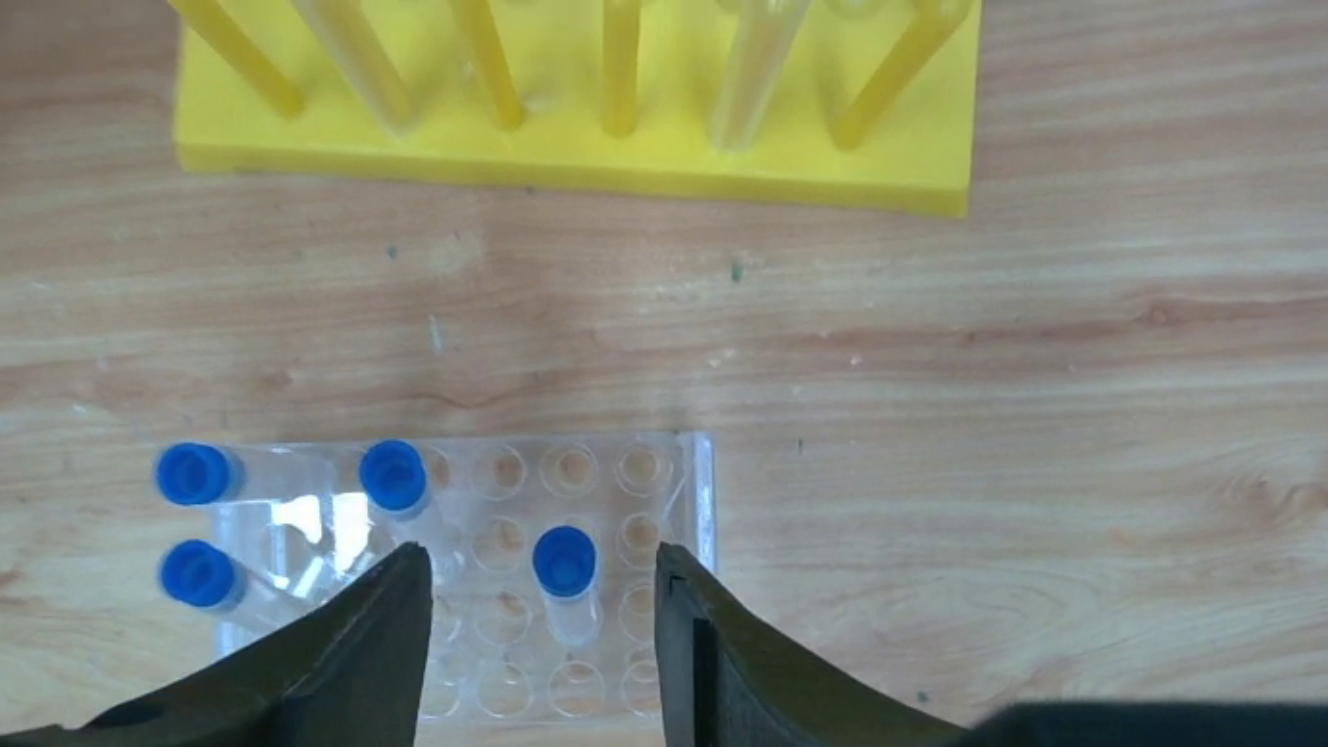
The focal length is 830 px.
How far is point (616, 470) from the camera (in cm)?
24.2
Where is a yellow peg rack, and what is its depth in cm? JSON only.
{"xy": [576, 164], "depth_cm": 23.6}
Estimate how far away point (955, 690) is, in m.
0.240
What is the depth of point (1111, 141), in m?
0.240
